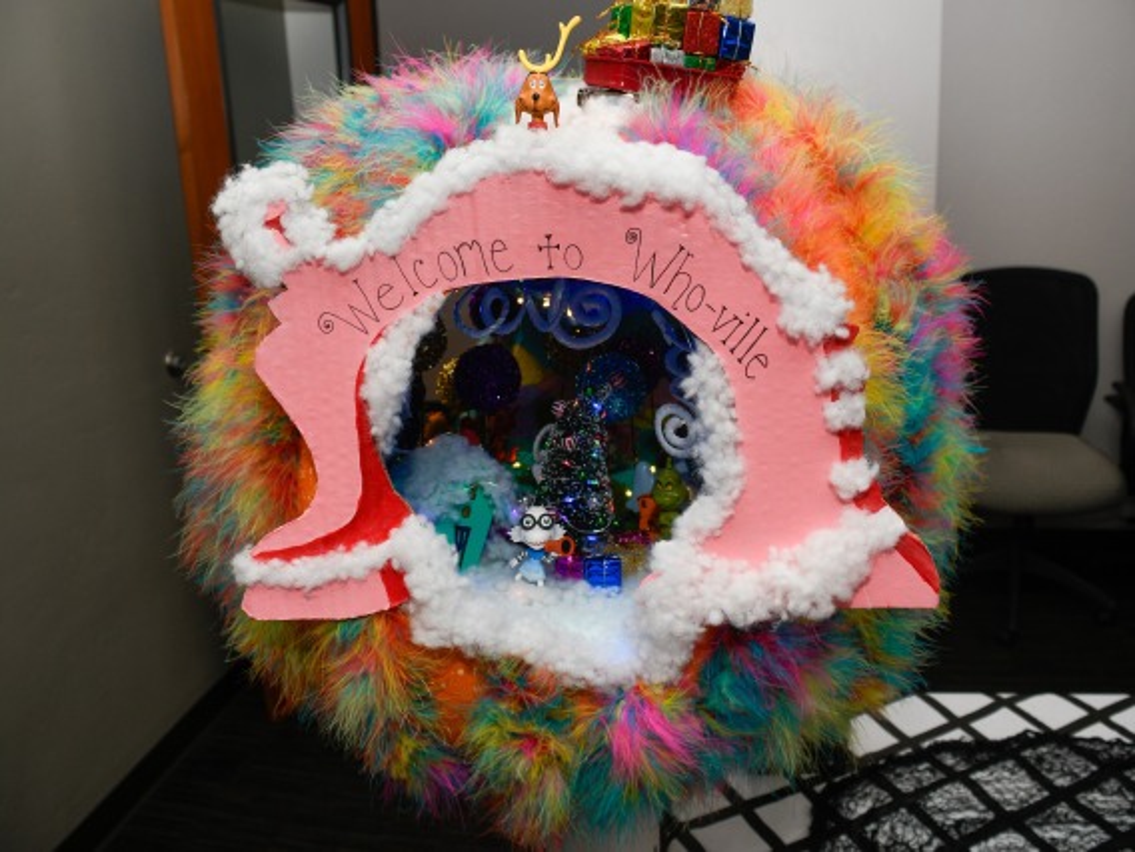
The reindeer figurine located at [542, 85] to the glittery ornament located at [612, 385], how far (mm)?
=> Approx. 262 millimeters
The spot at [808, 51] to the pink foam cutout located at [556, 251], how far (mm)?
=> Approx. 440 millimeters
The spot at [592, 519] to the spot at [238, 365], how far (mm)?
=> Approx. 290 millimeters
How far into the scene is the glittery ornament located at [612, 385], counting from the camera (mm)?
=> Approx. 1061 millimeters
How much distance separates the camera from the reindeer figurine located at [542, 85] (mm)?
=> Approx. 880 millimeters
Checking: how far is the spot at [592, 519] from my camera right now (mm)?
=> Approx. 1056 millimeters
